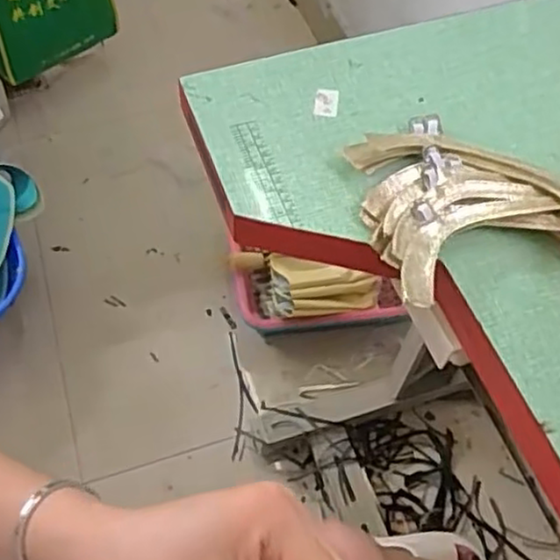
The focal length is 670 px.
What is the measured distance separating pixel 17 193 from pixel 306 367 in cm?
60.7

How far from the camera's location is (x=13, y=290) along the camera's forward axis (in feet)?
3.58

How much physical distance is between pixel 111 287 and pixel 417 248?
956 mm

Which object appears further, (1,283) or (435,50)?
(1,283)

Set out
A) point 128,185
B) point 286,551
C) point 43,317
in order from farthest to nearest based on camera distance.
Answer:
point 128,185, point 43,317, point 286,551

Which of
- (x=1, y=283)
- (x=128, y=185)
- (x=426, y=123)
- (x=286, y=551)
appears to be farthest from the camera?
(x=128, y=185)

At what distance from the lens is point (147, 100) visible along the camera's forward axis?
157.2cm

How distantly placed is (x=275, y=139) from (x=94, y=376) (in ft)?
2.62

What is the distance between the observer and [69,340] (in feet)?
4.14

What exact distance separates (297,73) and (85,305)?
84.3 cm

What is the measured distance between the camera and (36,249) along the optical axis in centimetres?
131.3

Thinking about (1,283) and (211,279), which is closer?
(1,283)

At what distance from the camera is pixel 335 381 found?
4.121ft

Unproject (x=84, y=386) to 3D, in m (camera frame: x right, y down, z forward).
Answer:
(-0.351, 0.189, 1.206)

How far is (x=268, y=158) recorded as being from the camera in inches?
21.60

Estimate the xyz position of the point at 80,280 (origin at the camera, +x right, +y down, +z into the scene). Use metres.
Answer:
(-0.402, -0.001, 1.333)

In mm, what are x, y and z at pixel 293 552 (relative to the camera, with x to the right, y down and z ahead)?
(4, 98, 255)

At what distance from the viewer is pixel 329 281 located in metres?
1.20

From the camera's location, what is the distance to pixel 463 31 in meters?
0.63

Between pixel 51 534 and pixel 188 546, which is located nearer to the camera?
pixel 188 546

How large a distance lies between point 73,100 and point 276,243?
1.21m

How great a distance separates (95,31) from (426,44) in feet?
3.42

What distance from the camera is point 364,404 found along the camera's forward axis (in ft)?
3.86
